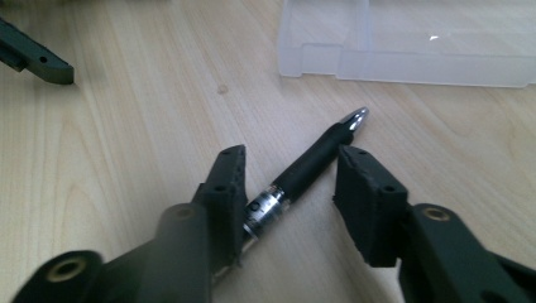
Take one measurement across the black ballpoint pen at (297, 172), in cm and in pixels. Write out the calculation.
Physical size ≈ 1.1 cm
Endpoints: (291, 166), (310, 184)
Apparent size = √((310 − 291)² + (184 − 166)²) = 26 px
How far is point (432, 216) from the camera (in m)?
0.064
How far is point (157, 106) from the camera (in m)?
0.142
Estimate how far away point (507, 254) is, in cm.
9.6
